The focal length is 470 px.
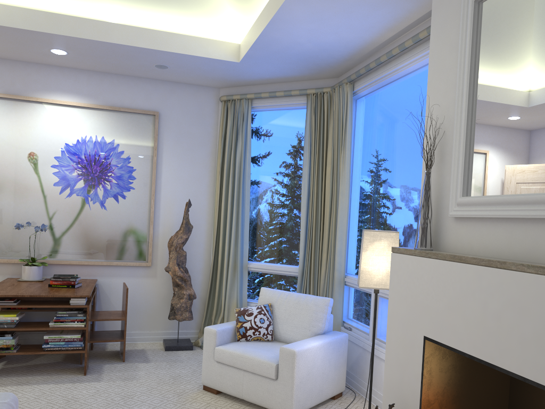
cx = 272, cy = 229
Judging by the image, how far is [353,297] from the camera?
3684mm

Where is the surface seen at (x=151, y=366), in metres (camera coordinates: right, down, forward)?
(-0.98, 1.10, 3.80)

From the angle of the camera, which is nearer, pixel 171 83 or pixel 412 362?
pixel 412 362

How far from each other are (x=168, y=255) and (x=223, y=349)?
1607 mm

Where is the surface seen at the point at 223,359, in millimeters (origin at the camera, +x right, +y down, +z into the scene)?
(-333, 879, 3192)

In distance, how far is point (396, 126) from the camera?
3.31 meters

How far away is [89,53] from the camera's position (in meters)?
3.82

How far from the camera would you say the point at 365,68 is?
3440 mm

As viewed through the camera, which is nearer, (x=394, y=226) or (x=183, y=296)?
(x=394, y=226)

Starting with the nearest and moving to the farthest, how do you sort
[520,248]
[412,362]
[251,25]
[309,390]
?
[520,248] → [412,362] → [309,390] → [251,25]

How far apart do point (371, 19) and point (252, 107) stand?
1.78 meters

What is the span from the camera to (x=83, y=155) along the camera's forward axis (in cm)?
429

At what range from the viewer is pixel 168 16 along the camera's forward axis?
369 cm

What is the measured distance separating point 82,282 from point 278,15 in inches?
107

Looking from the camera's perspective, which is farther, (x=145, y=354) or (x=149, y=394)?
(x=145, y=354)

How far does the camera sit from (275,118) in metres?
4.45

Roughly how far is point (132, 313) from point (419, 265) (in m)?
3.20

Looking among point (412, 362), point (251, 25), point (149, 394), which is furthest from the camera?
point (251, 25)

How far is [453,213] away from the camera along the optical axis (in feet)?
6.34

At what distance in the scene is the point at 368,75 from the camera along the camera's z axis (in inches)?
140

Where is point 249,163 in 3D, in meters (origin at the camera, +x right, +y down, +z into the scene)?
(-0.21, -0.63, 4.47)

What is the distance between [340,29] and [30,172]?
292 cm

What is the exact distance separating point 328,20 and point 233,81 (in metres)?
1.59
